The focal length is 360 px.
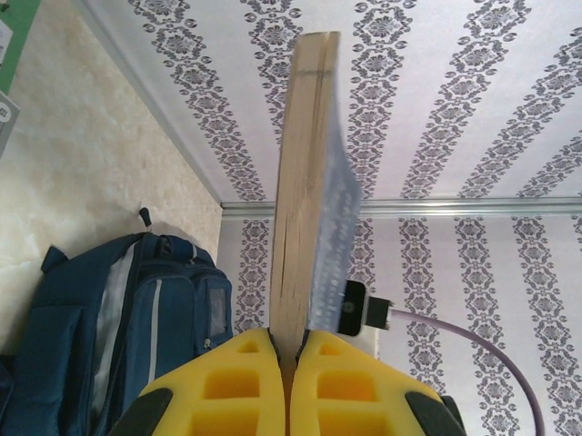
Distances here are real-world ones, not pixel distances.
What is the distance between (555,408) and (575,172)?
1.609ft

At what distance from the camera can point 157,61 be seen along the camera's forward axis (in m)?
0.503

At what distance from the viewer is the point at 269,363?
0.073 m

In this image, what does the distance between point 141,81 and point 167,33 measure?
0.309 ft

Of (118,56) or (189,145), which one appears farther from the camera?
(189,145)

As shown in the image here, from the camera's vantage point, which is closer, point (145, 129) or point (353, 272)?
point (145, 129)

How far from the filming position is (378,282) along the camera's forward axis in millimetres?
854

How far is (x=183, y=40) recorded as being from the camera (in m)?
0.469

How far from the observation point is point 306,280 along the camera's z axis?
81 mm

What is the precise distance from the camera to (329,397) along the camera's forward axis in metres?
0.072

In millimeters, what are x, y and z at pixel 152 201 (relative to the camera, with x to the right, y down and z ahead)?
(-202, -30, 544)

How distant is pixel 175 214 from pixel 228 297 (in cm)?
18.3

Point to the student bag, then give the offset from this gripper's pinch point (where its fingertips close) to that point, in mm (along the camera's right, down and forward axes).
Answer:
[109, 336], offset (-160, 71, 228)

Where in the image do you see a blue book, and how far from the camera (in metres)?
(305, 182), 0.077 metres

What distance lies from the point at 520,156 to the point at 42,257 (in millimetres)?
803

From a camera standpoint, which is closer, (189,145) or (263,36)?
(263,36)

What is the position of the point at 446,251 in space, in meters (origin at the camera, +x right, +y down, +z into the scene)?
(0.391, 0.073, 0.860)

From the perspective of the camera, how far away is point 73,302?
12.28 inches

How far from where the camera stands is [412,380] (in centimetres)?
6.7
